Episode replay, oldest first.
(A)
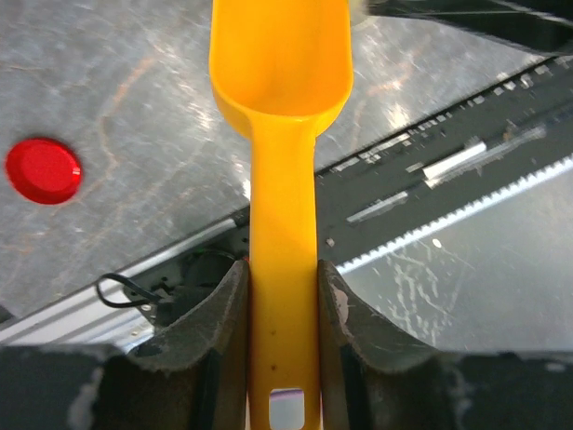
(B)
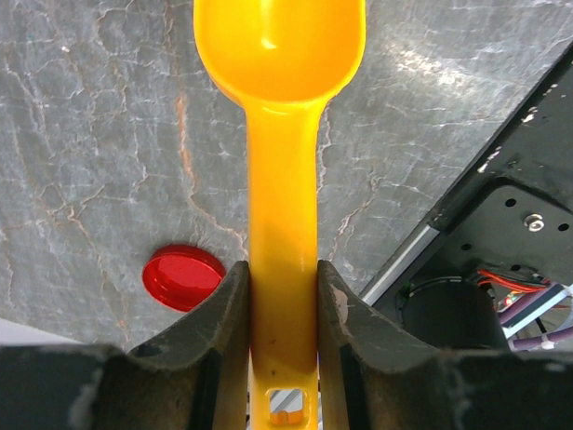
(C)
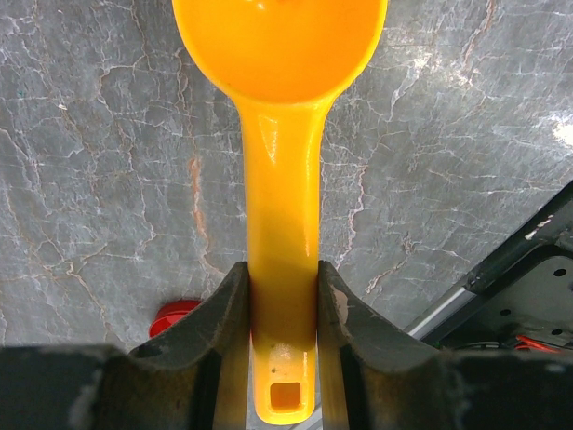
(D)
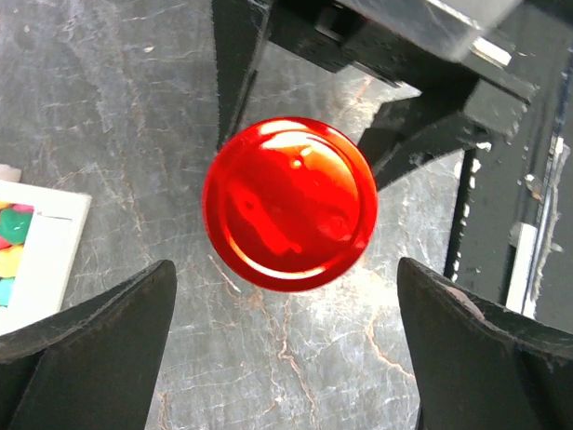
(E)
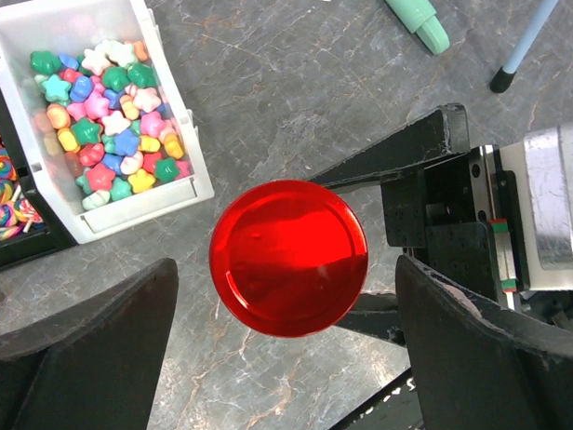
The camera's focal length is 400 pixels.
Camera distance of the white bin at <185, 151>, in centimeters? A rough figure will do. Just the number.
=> 34
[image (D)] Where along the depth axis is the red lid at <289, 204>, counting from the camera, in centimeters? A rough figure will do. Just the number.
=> 14
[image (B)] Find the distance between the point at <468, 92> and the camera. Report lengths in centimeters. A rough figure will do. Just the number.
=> 21
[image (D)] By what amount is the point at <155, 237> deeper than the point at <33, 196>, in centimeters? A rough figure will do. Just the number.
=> 6
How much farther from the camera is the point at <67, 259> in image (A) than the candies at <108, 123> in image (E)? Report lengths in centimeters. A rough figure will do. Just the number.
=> 8
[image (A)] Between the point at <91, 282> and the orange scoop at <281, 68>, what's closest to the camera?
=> orange scoop at <281, 68>
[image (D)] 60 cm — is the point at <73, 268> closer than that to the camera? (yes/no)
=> Yes
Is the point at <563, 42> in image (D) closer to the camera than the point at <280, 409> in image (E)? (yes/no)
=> Yes
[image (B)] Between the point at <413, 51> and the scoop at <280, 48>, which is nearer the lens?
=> scoop at <280, 48>
